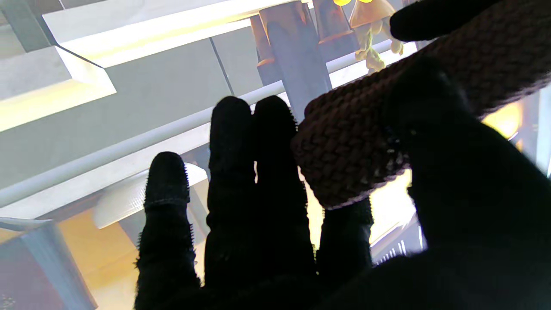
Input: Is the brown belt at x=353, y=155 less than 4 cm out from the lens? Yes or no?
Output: No.
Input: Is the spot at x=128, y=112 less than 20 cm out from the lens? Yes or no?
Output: No.
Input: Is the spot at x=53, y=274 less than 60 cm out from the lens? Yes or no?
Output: Yes.
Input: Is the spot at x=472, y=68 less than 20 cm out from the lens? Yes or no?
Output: Yes.
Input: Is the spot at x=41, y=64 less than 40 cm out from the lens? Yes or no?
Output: Yes.
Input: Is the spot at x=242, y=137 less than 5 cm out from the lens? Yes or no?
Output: No.
